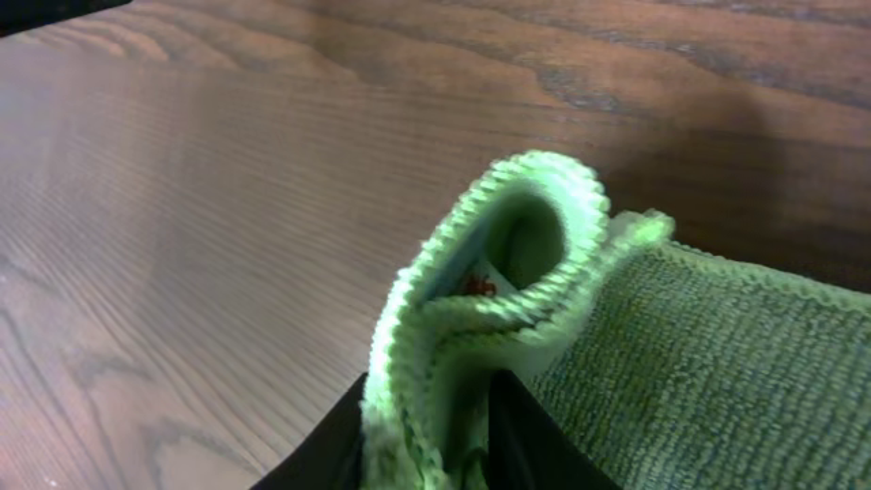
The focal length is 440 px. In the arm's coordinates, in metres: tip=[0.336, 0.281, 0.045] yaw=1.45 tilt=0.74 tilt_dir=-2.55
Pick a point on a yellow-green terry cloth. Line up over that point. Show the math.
Yellow-green terry cloth: pixel (687, 354)
Going straight down, the gripper lands at: (517, 369)
Offset right in the picture ≈ 0.048 m
Offset up in the picture ≈ 0.010 m
Picture right, in the arm's axes = (cos(yaw), sin(yaw)) = (cos(1.45), sin(1.45)) = (0.121, 0.993)
Picture up, in the arm's axes = (-sin(yaw), cos(yaw)) = (-0.993, 0.121)
Move = offset right × picture right + offset up × picture up = 0.048 × (0.121, 0.993) + 0.010 × (-0.993, 0.121) = (-0.004, 0.049) m
New position = tip + move = (0.336, 0.281) + (-0.004, 0.049) = (0.332, 0.330) m
Length of the move = √((-0.004)² + 0.049²) = 0.049 m
Lined up to begin with (within 0.02 m)? 0.049 ≥ 0.02, so no
